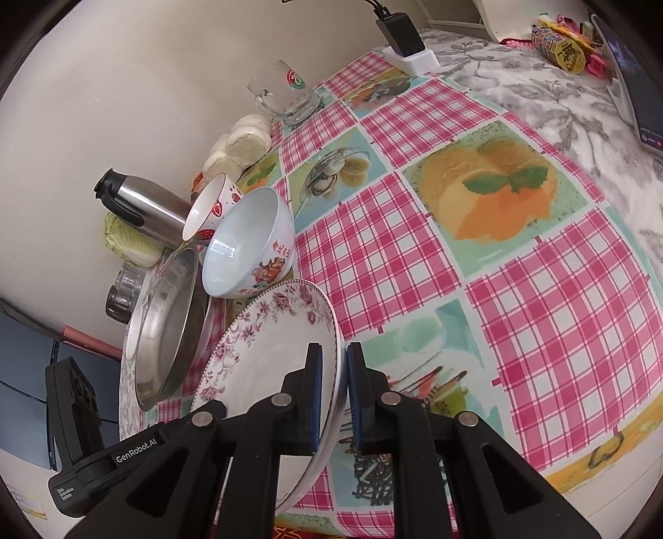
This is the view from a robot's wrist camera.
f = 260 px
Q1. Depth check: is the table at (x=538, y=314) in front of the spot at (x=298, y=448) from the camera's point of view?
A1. nope

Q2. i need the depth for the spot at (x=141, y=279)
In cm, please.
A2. About 65.2cm from the camera.

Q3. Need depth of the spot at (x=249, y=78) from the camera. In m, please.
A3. 0.424m, roughly.

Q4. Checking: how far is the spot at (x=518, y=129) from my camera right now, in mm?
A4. Approximately 143mm.

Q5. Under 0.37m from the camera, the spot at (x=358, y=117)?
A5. yep

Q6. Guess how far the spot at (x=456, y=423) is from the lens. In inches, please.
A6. 2.5in from the camera.

